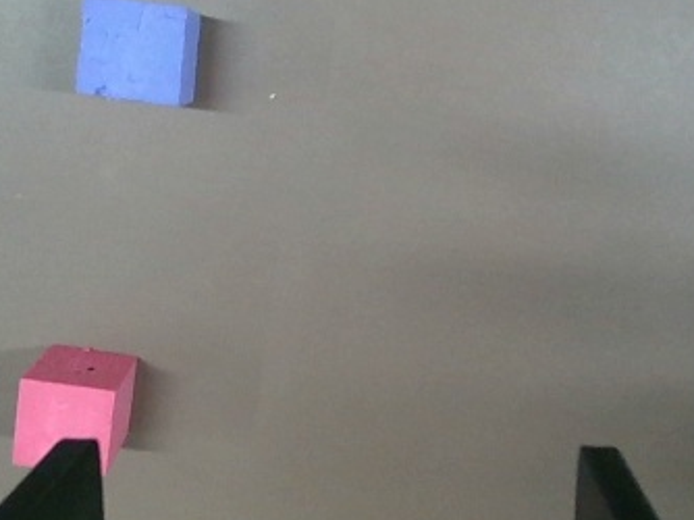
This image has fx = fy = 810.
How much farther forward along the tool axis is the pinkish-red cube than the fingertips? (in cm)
33.3 centimetres
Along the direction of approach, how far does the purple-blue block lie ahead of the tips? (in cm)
32.3 centimetres
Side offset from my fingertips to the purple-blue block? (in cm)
14.0 centimetres left
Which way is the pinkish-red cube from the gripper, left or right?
left
